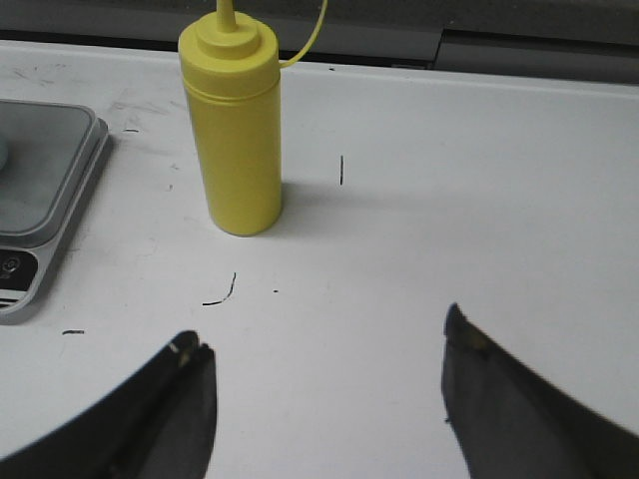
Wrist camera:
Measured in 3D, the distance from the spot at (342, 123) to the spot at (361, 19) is 11.3 cm.
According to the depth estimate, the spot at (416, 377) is 34.9 cm from the camera.
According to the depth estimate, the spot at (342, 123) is 50.7 cm from the camera.
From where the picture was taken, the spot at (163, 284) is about 38.3 cm away.
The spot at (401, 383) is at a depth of 34.6 cm.
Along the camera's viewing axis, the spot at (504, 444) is 8.2 cm out.
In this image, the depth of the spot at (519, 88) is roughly 55.5 cm.
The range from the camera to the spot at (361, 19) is 51.7 cm.
